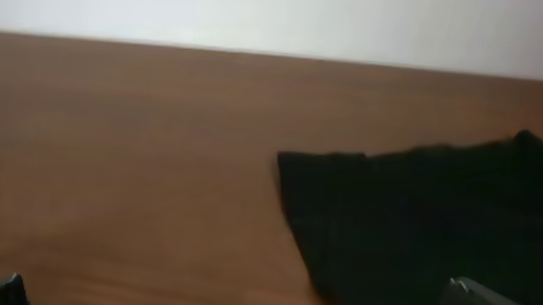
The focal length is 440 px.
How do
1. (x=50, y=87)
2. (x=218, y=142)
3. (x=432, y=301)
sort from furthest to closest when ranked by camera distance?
(x=50, y=87) → (x=218, y=142) → (x=432, y=301)

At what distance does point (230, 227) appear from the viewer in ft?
1.159

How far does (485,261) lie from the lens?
348mm

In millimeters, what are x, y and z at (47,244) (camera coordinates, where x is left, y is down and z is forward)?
(169, 70, 319)

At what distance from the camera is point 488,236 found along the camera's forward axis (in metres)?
0.368

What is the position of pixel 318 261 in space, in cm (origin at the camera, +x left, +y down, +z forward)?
(-3.4, 8.0, 33.1)

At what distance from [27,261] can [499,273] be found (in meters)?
0.346

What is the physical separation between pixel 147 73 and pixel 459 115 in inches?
15.13

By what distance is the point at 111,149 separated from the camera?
1.384ft

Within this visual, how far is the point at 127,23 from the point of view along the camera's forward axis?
60.6 centimetres

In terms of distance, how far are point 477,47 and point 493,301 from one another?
1.969 ft

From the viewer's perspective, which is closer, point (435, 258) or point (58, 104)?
point (435, 258)

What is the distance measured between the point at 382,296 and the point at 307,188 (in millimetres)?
116

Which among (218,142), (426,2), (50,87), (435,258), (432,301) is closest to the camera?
(432,301)

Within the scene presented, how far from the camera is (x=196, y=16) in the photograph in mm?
598

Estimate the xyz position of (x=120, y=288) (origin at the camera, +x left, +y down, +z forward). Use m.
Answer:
(0.104, 0.094, 0.297)

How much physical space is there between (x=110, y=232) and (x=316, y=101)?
291 mm

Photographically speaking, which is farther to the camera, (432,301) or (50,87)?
(50,87)

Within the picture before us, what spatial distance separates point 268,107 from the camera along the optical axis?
51.1cm

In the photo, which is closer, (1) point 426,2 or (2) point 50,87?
(2) point 50,87

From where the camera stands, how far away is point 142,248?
1.071 ft

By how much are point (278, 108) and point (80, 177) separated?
232 mm

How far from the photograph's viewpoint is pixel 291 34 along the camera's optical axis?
608mm
